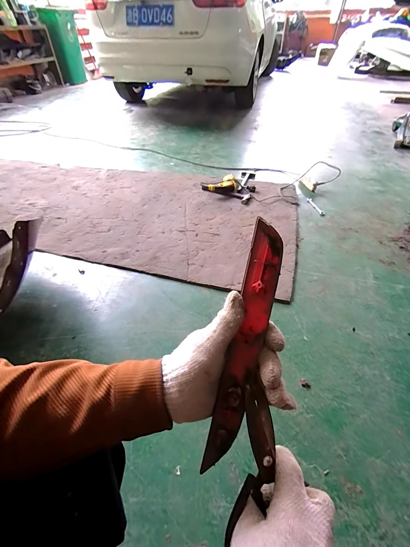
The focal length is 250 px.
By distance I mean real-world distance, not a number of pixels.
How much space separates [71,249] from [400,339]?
4.733 feet

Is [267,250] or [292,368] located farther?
[292,368]

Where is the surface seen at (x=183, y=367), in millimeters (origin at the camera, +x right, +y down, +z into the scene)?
(-23, 99, 267)

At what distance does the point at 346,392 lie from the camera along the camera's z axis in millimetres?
763

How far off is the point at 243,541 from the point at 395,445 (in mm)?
660

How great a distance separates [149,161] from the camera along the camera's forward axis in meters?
2.050

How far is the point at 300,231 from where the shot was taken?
1348 mm

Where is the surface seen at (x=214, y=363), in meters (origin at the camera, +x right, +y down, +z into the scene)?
(0.010, 0.096, 0.270)

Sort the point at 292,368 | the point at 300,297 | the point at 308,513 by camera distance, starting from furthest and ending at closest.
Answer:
the point at 300,297, the point at 292,368, the point at 308,513

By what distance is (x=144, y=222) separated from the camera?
56.50 inches

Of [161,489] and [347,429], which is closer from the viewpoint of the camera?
[161,489]

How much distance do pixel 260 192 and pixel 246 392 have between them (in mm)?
1497

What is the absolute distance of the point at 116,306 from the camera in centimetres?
100.7

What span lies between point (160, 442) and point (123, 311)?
1.590 feet

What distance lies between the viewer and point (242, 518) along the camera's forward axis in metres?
0.258

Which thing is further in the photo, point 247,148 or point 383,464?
point 247,148

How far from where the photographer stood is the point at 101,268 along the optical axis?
1.171 meters

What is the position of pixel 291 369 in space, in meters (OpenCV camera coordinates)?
(0.279, 0.309, 0.811)

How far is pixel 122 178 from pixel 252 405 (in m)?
1.885

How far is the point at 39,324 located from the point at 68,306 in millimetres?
115

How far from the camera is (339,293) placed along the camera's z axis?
1034 millimetres

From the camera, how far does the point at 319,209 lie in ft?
4.869

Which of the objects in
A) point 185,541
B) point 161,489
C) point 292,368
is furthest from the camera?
point 292,368
